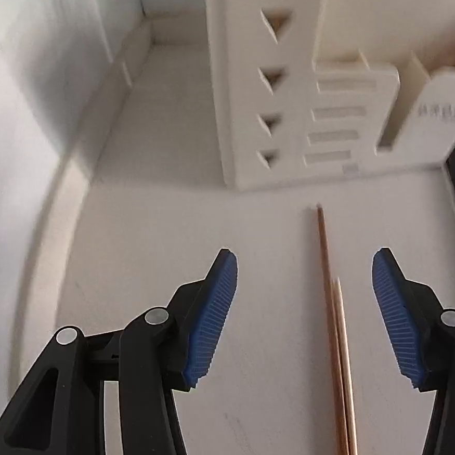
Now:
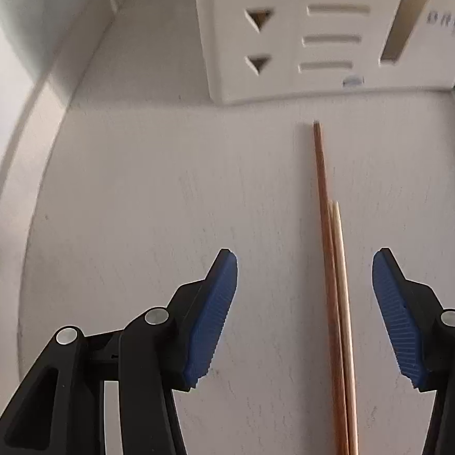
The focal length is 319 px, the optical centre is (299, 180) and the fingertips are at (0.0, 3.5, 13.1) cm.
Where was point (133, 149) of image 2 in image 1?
[157, 228]
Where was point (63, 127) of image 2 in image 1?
[87, 202]
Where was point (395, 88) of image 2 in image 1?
[390, 170]
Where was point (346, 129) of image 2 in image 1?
[346, 211]
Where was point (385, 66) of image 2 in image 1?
[381, 154]
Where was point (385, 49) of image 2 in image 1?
[380, 139]
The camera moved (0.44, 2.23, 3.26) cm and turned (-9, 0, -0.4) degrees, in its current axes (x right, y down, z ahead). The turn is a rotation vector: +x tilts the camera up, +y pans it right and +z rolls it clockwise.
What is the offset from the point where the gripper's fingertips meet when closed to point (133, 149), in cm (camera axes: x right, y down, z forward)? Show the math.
In image 1: (157, 228)
Lens distortion: too large to triangulate
Estimated depth ≈ 20.5 cm
Right of the camera ≈ -11.8 cm
Down from the camera ≈ -2.2 cm
Offset = (right, down, depth) - fingertips = (-11.8, -2.2, 20.5) - (0.0, 3.5, 13.1) = (-11.8, -5.7, 7.4) cm
Would closing now pinch that exact spot? no
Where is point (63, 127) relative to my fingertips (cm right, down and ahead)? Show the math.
In image 1: (87, 202)
Lens distortion: too large to triangulate
Estimated depth ≈ 20.7 cm
Right of the camera ≈ -19.4 cm
Down from the camera ≈ -4.4 cm
Offset = (right, down, depth) - fingertips = (-19.4, -4.4, 20.7) - (0.0, 3.5, 13.1) = (-19.4, -7.9, 7.6) cm
Would closing now pinch that exact spot? no
